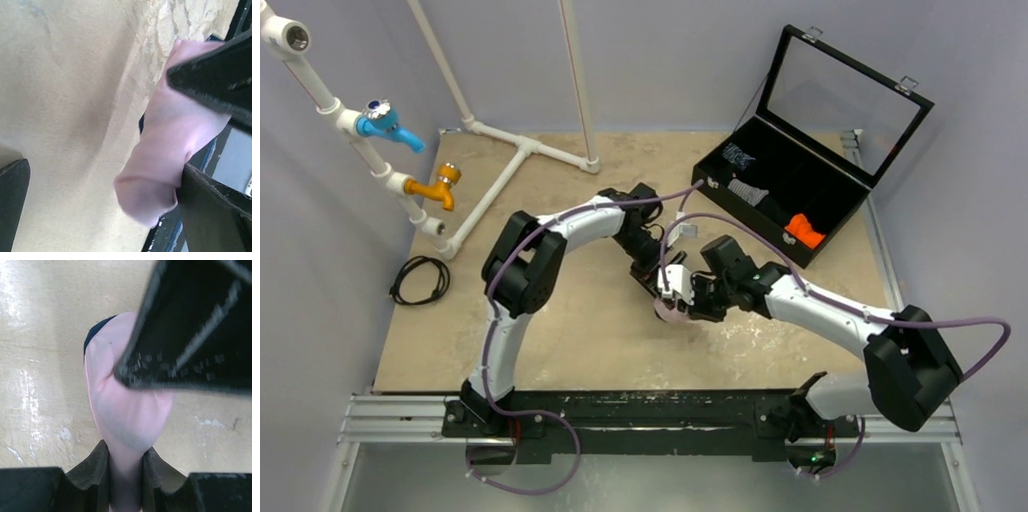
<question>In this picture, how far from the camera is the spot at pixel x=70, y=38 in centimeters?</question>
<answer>15</answer>
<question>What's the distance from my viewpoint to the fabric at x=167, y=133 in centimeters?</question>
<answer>14</answer>
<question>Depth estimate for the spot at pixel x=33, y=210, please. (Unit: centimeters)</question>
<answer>17</answer>
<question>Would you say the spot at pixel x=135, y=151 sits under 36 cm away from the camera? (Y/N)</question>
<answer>Y.</answer>
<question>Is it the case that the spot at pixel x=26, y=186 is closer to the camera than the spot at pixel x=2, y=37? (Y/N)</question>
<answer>N.</answer>
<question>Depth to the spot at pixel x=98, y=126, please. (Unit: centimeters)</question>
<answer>19</answer>
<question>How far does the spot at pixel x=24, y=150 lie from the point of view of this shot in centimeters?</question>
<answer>15</answer>
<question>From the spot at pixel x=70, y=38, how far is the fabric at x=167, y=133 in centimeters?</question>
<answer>8</answer>
